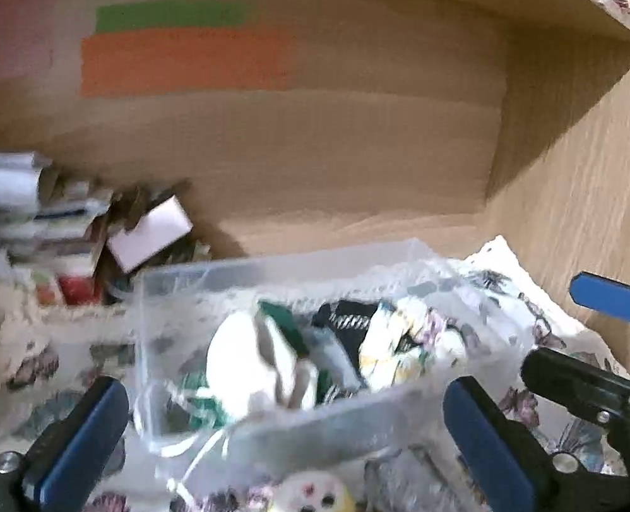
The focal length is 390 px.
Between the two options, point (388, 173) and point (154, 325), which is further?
point (388, 173)

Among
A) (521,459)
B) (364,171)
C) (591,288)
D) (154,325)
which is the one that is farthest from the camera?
(364,171)

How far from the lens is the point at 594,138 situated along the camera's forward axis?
0.36m

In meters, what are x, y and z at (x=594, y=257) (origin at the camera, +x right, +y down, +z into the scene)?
(0.344, -0.002, 0.385)

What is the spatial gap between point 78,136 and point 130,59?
9.1 centimetres

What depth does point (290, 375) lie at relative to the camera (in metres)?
0.21

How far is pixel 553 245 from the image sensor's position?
0.45 meters

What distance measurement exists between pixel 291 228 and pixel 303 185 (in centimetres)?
5.5

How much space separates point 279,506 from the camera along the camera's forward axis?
0.17 metres

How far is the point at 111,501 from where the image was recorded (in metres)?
0.18

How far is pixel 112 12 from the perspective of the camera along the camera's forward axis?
27.1 cm

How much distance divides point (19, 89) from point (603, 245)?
2.135 feet

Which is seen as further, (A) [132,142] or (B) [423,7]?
(B) [423,7]

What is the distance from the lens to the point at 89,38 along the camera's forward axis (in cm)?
27.5

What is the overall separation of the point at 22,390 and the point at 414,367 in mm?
302

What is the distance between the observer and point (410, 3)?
0.37 metres

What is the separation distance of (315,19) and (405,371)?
1.125 feet

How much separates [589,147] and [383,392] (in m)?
0.40

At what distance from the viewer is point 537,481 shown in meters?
0.06

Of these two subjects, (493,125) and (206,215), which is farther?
(493,125)

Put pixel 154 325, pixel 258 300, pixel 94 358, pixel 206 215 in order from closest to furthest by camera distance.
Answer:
pixel 94 358
pixel 154 325
pixel 258 300
pixel 206 215

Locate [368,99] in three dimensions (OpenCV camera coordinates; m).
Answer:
(0.063, -0.180, 0.418)

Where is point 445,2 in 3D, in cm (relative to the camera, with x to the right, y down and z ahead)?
(16.4, -30.9, 38.1)
